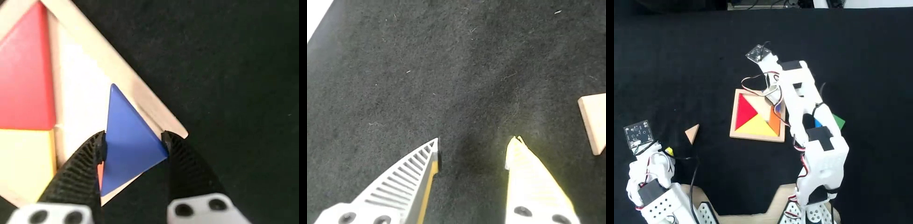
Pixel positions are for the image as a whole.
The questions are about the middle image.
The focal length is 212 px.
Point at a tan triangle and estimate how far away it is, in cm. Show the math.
Location: (594, 121)
Endpoints: (591, 95), (591, 149)
Size in the image = 149 - 95 = 54 px
Real size ≈ 3.2 cm
Distance = focal length × real size / size in the image = 212 × 3.2 / 54 = 12.6 cm
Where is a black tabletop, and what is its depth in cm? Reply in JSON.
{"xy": [447, 56], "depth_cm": 15.2}
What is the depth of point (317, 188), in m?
0.149
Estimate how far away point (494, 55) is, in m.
0.147
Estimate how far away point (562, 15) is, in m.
0.146
